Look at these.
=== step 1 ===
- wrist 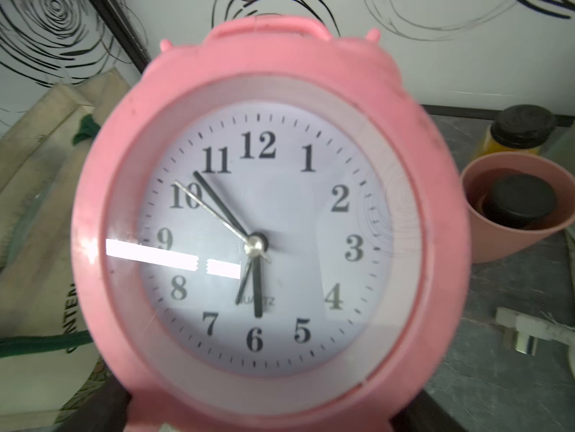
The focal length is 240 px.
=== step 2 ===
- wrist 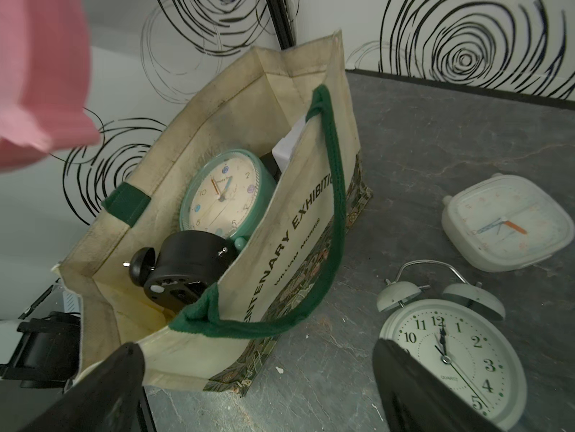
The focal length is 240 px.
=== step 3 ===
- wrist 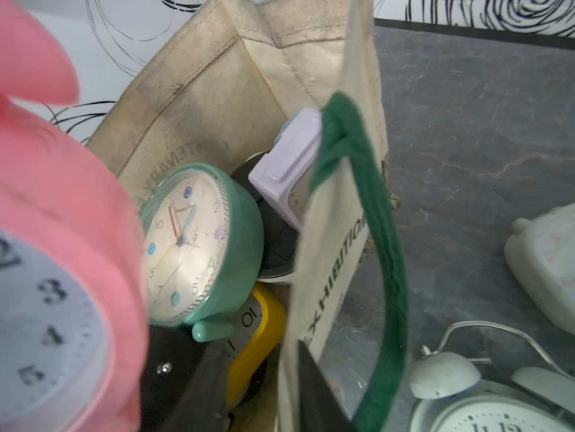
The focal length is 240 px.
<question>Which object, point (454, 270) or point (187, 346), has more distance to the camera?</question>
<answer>Point (454, 270)</answer>
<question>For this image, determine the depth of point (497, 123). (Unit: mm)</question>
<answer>303 mm</answer>
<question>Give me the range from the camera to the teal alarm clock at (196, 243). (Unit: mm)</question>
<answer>174 mm</answer>
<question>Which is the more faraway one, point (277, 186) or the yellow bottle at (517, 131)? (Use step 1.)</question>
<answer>The yellow bottle at (517, 131)</answer>
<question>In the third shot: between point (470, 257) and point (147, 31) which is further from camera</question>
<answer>Point (147, 31)</answer>
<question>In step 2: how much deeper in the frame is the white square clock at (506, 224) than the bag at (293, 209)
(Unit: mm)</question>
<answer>96 mm</answer>
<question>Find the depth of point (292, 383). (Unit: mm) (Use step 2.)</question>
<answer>310 mm</answer>
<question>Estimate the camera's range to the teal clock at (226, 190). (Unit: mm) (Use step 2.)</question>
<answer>281 mm</answer>
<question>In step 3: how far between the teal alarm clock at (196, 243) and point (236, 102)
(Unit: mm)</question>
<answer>134 mm</answer>
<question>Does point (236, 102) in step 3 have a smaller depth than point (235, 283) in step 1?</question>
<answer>No</answer>
